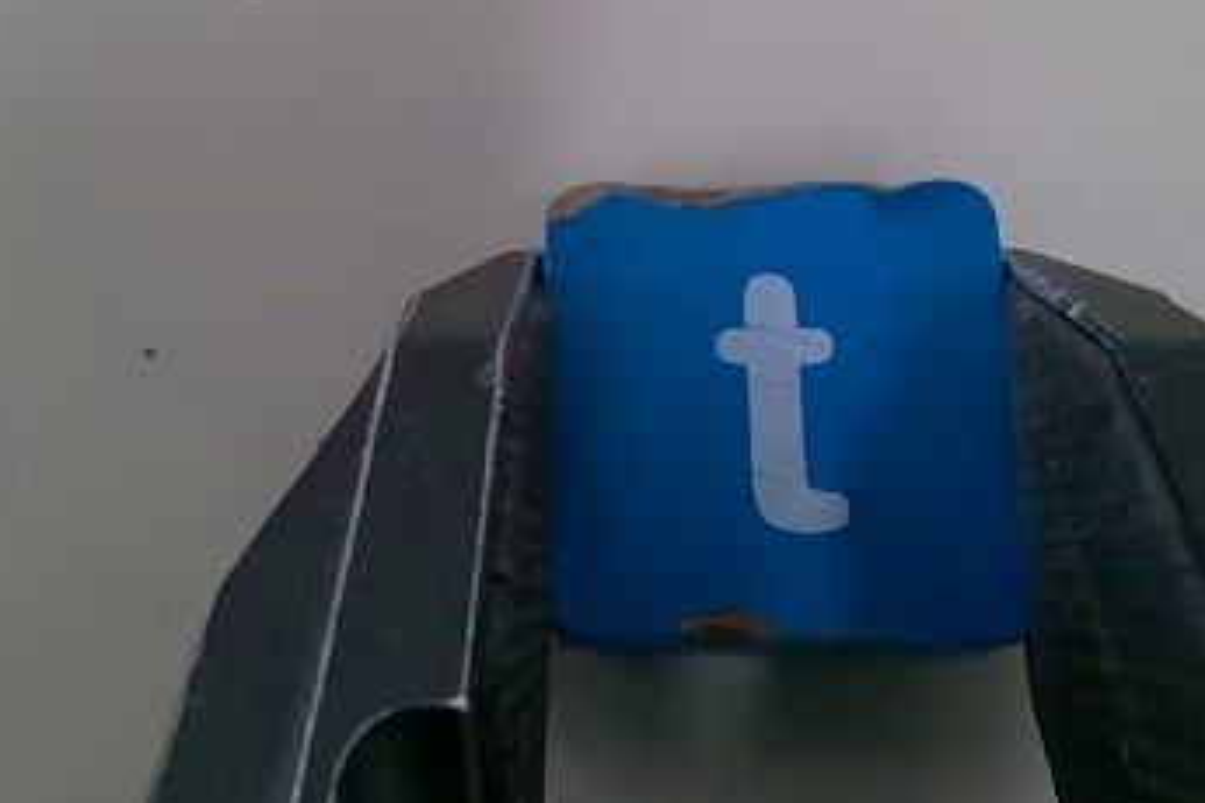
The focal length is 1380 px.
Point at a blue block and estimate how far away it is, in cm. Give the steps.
Location: (777, 413)
Opposite edges: (780, 193), (790, 647)
Apparent size = sqrt((790 - 780)**2 + (647 - 193)**2) = 454 px
Actual size ~ 3.1 cm
Distance from the camera = focal length * actual size / apparent size = 1380 * 3.1 / 454 = 9.4 cm
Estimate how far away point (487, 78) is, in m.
0.12
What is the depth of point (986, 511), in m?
0.09
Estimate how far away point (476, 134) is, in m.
0.12
